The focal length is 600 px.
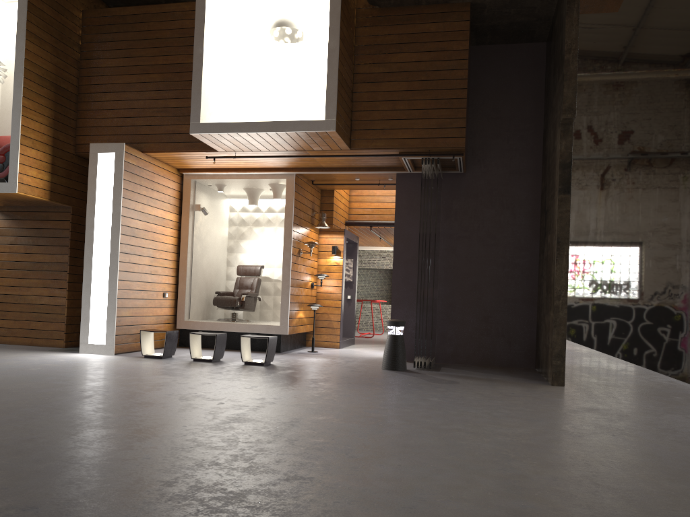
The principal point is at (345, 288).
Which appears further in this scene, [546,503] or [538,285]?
[538,285]

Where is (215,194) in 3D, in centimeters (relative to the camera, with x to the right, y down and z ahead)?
(-245, -178, 1129)

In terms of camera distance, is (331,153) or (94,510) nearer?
(94,510)

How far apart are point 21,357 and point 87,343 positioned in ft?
3.33

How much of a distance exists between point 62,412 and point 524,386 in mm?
4992

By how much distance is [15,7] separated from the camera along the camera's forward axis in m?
9.75

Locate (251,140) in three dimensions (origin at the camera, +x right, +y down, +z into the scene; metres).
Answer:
(-1.28, -2.02, 8.16)

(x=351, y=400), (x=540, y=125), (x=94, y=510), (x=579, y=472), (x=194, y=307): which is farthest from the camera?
(x=194, y=307)

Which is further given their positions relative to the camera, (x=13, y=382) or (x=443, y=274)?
(x=443, y=274)

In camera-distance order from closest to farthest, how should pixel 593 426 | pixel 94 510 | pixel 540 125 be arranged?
pixel 94 510 < pixel 593 426 < pixel 540 125

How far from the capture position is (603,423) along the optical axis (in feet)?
16.2

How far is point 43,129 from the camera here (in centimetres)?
870

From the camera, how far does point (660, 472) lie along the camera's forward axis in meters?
3.45

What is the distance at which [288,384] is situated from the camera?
6377 mm

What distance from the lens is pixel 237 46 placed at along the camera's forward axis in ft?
29.7

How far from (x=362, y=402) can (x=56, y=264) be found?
632cm

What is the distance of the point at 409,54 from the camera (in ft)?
27.3

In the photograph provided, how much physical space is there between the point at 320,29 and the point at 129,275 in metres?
4.84

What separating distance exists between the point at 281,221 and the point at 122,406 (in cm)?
732

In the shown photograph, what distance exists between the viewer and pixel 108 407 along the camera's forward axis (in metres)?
4.71

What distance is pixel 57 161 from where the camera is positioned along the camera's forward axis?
9.02m

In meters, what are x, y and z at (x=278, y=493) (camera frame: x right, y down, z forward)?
(-0.31, 0.97, 2.80)

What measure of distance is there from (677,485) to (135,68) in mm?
9005
